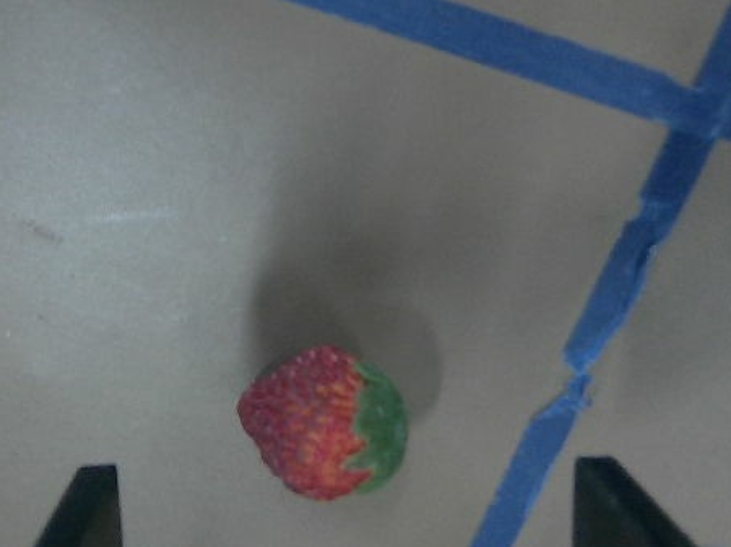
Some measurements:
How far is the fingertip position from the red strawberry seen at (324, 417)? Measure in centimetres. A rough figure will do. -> 2
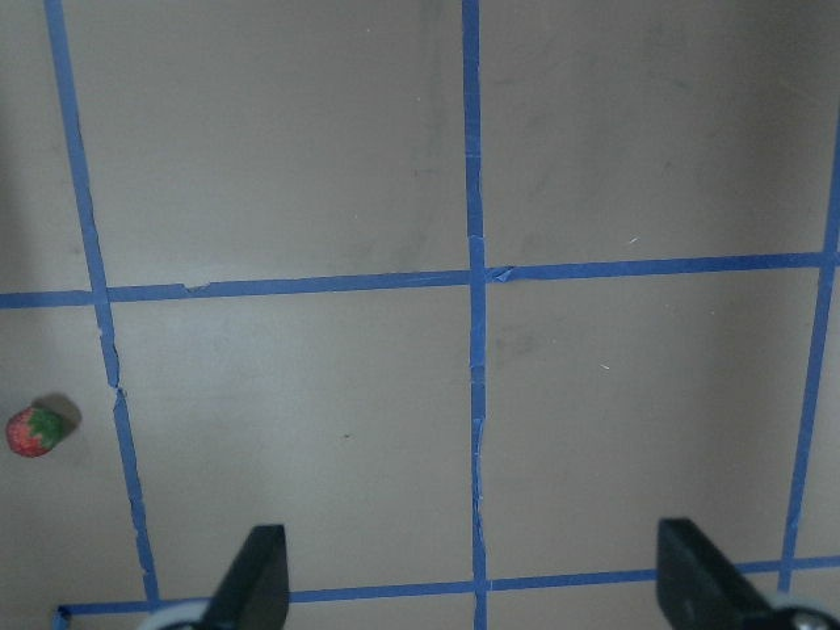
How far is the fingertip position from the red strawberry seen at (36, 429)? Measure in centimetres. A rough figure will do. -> 34
